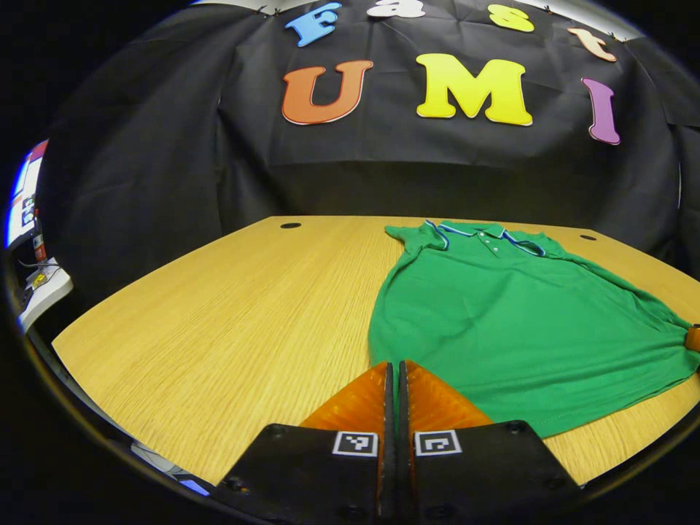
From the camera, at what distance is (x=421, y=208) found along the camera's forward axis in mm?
626

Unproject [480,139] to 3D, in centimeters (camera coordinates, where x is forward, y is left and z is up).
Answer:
(48.7, -34.0, 39.5)

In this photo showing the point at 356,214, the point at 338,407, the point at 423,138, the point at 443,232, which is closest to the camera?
the point at 338,407

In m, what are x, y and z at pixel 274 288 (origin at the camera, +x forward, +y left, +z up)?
(0.281, 0.096, -0.036)

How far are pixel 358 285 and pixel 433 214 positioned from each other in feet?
1.483

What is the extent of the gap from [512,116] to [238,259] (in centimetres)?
79.6

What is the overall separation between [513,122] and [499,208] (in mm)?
314

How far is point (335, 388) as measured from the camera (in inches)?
5.78

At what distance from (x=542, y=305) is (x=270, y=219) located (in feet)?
2.357

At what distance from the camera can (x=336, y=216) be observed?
0.683 metres

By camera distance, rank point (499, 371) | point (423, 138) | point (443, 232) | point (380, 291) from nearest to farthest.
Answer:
point (499, 371) → point (380, 291) → point (443, 232) → point (423, 138)

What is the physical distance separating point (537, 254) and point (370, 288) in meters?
0.305

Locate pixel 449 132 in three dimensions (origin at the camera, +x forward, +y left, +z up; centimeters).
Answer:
(50.8, -25.3, 41.4)

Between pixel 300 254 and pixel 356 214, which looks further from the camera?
pixel 356 214

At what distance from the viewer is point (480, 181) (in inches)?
21.23

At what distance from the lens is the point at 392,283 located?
278mm

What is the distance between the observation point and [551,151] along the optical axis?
42.2cm

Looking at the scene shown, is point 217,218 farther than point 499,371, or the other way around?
point 217,218

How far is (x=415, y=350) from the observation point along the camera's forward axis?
0.171 meters

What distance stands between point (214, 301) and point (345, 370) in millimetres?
195

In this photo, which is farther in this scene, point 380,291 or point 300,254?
point 300,254

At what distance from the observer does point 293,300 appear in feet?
0.836

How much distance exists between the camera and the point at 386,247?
0.400 m
